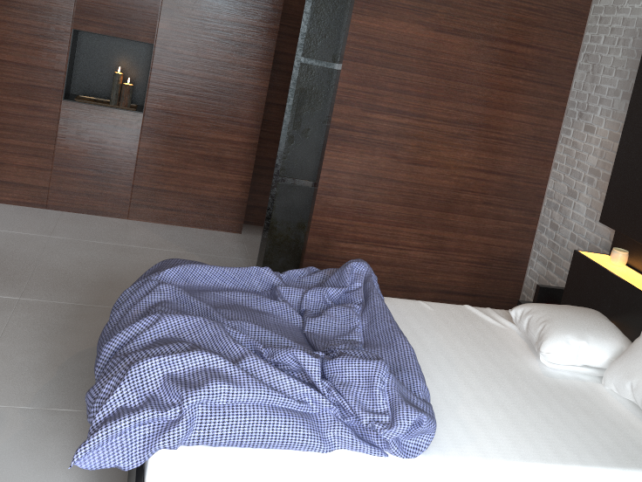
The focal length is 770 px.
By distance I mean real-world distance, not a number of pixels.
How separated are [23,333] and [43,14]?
2529 millimetres

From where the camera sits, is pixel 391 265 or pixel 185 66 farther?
pixel 185 66

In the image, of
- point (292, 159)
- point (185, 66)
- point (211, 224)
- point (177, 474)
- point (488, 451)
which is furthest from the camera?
point (211, 224)

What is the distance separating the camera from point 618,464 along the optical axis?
2597mm

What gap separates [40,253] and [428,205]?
7.82 feet

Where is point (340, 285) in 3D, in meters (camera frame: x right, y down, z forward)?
(0.08, 0.19, 3.30)

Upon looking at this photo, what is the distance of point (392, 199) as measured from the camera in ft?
15.7

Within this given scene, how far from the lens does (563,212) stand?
476 cm

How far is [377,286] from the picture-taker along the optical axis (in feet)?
12.0

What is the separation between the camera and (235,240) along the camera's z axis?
578cm

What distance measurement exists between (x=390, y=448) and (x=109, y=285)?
2.55 m

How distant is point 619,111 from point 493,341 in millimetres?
1702

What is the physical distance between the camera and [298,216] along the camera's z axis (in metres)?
4.82

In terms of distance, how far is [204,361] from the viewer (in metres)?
2.33

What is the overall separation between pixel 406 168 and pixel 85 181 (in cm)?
239

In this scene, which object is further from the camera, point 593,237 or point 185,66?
point 185,66

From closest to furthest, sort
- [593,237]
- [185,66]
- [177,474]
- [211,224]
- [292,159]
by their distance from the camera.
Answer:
[177,474]
[593,237]
[292,159]
[185,66]
[211,224]

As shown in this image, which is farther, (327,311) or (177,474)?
(327,311)

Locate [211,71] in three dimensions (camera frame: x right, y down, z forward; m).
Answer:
(-0.80, -1.23, 5.56)

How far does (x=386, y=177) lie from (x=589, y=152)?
4.05 feet

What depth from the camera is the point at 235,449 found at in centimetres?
228

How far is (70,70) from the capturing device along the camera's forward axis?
18.1ft

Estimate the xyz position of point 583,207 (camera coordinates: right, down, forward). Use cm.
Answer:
(157, -20, 454)
